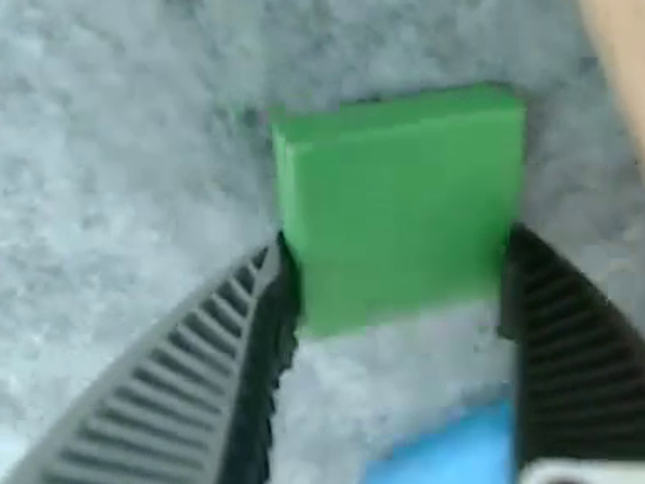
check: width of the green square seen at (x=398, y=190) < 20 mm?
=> no
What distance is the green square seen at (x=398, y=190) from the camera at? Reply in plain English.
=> Its depth is about 102 mm.
